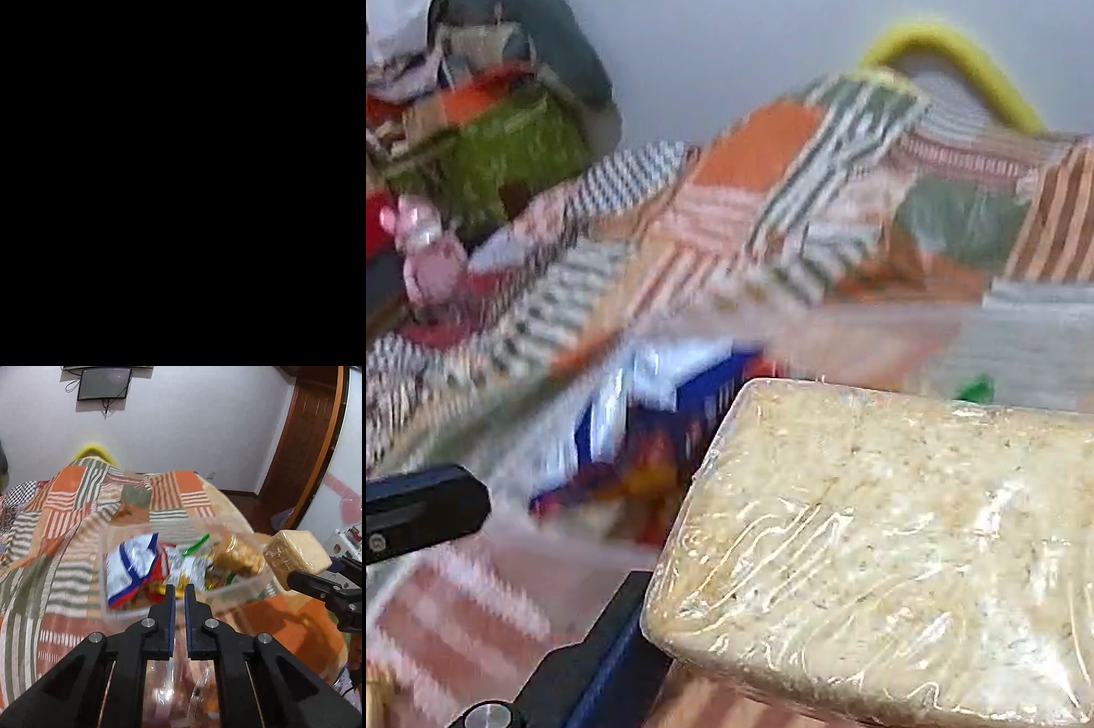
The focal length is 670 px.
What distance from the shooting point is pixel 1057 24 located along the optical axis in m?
1.228

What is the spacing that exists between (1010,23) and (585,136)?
1.211 m

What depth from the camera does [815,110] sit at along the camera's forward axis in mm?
806

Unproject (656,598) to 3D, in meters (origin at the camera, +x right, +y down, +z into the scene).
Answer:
(-0.013, 0.036, 0.100)

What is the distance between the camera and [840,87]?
834 millimetres

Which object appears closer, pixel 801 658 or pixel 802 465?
pixel 801 658

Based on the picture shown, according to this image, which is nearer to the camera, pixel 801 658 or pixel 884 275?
pixel 801 658

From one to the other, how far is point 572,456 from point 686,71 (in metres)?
1.612

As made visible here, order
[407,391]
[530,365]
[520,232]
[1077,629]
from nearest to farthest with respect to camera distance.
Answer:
1. [1077,629]
2. [530,365]
3. [407,391]
4. [520,232]

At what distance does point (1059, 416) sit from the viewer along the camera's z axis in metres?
0.098

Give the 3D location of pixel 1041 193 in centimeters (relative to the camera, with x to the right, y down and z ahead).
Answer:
(28.8, -16.8, 57.7)

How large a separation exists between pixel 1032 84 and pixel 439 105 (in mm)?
1396

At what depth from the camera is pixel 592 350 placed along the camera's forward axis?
478 millimetres

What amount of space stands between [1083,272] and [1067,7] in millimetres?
1085

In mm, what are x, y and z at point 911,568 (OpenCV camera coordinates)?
(25, 29, 89)

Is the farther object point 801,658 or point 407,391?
point 407,391

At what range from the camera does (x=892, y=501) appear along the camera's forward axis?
0.318 ft

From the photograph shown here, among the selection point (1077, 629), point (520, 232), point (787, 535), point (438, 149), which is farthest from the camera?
point (438, 149)

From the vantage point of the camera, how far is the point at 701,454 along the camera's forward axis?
285mm

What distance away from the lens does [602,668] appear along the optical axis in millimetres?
88

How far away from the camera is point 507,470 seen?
0.423m

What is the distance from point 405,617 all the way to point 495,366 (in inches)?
13.24
